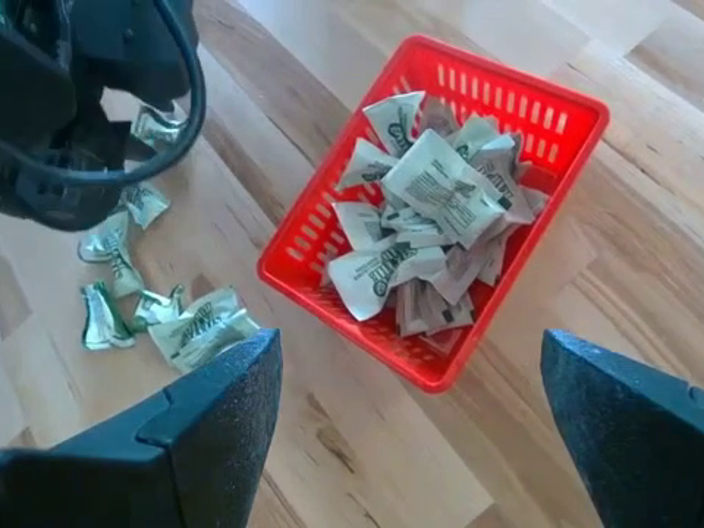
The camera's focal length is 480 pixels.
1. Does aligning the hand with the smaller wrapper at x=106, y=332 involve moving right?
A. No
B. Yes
A
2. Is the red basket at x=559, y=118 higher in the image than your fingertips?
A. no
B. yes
B
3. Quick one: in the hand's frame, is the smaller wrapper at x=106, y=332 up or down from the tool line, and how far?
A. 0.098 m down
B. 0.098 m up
A
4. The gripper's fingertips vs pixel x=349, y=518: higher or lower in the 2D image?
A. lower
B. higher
B
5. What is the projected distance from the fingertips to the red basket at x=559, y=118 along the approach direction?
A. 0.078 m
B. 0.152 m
B
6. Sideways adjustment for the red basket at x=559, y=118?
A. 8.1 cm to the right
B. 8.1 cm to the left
A
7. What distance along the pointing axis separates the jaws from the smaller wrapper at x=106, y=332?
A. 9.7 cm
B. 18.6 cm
B
